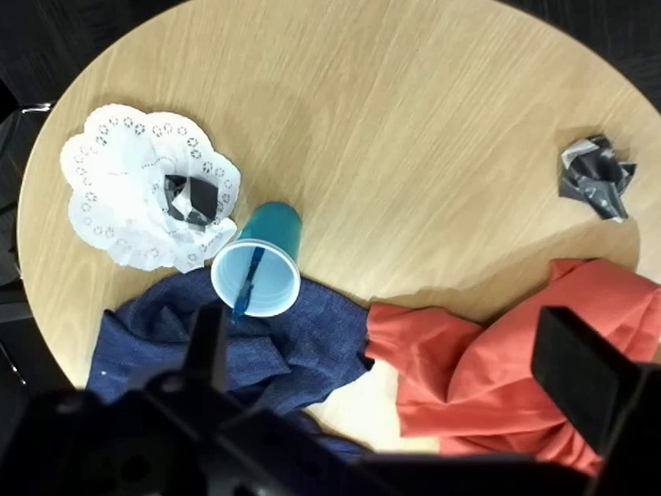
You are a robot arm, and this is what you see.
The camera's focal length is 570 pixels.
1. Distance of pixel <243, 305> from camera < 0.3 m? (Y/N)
N.
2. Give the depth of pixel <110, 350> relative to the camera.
It's about 0.762 m away.
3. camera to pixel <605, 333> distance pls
Roughly 0.669 m from the viewpoint.
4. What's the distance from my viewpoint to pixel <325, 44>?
0.593 m, roughly.
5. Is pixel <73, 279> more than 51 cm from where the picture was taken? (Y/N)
Y.
